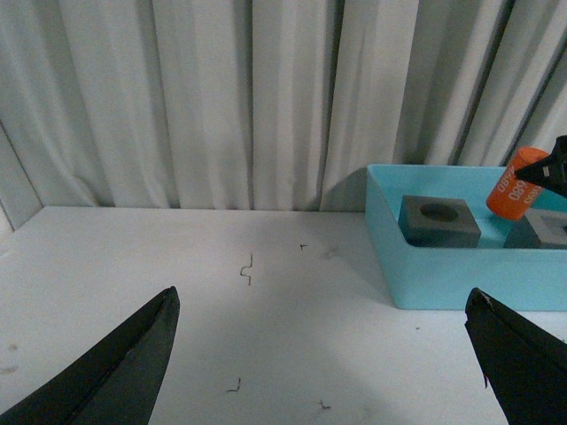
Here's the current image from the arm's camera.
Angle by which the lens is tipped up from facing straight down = 59°
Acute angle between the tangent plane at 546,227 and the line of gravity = 87°
